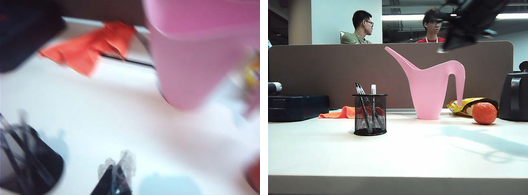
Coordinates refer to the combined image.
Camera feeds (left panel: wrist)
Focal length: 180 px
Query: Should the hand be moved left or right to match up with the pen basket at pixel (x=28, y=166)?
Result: Pretty sure it's left.
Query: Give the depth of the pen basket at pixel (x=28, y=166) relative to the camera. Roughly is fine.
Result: 26 cm or so.
